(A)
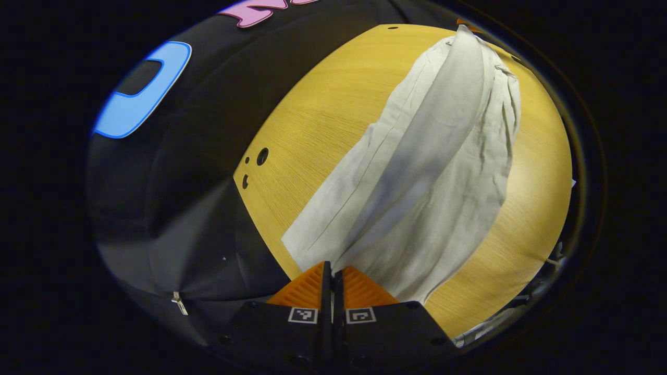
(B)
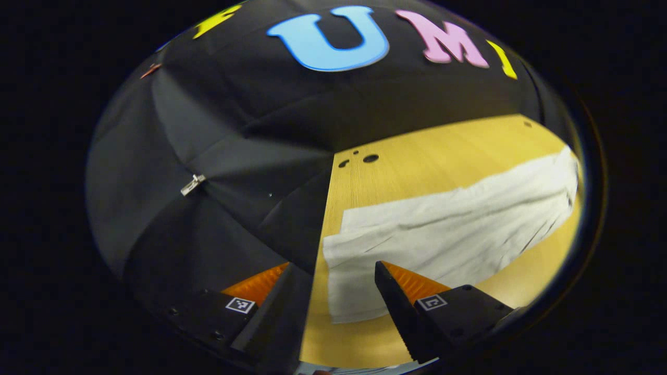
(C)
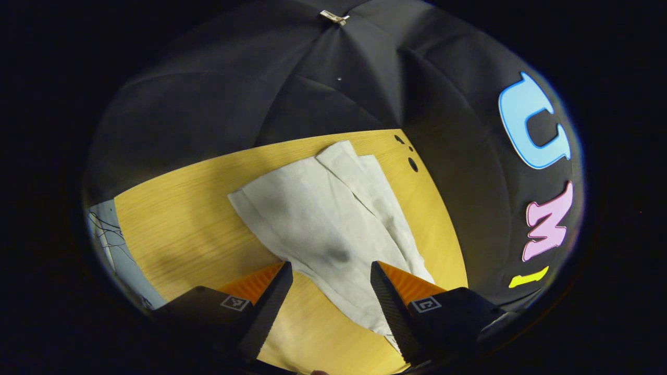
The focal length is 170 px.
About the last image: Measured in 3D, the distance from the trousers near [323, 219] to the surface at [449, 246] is 56.0 cm.
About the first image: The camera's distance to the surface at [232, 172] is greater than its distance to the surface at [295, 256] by 28.4 cm.
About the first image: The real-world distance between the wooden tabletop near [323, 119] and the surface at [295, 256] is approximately 31.5 cm.
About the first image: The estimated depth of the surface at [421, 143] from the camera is 17.8 cm.
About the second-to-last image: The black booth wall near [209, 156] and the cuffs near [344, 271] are 58.7 cm apart.
